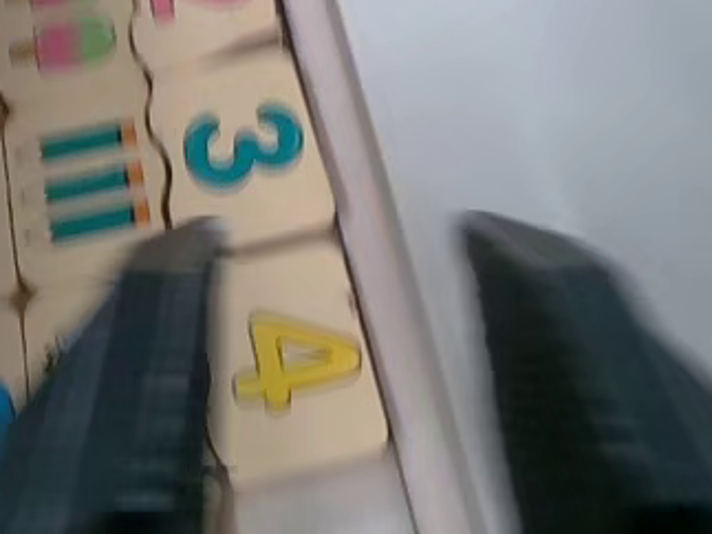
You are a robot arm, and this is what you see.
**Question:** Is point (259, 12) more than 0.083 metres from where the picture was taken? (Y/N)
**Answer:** Y

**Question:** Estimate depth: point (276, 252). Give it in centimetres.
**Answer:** 14.7 centimetres from the camera.

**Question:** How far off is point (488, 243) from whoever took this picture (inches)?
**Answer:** That's 3.6 inches.

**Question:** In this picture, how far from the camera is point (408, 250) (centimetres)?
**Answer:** Looks like 15.1 centimetres.

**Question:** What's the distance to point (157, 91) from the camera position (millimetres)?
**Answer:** 153 millimetres.

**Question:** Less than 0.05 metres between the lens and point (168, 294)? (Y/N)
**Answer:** N

